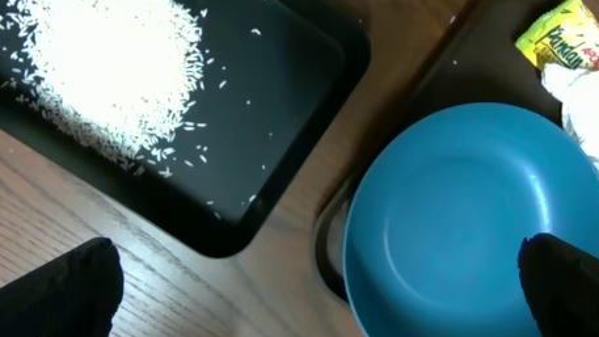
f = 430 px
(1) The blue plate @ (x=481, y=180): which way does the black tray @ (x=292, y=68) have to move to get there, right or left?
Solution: Right
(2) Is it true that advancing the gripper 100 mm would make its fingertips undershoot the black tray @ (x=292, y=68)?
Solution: Yes
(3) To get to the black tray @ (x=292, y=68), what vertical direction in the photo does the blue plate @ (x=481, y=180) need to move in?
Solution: Up
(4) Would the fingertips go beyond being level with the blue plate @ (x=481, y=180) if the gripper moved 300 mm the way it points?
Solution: Yes
